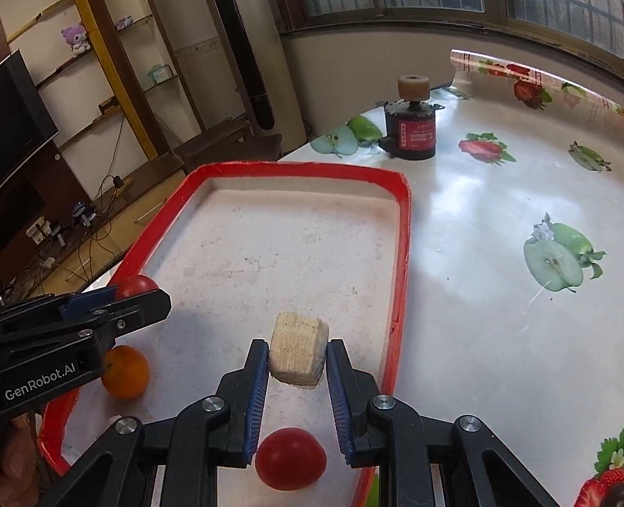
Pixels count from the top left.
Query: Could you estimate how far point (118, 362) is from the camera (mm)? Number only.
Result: 141
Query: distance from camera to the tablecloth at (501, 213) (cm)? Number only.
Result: 22.2
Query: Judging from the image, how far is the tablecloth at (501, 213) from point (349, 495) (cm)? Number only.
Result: 24.7
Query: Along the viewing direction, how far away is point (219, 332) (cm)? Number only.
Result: 18.2
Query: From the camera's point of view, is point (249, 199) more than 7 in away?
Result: Yep
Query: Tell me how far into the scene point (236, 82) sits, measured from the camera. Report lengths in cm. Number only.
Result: 162.1
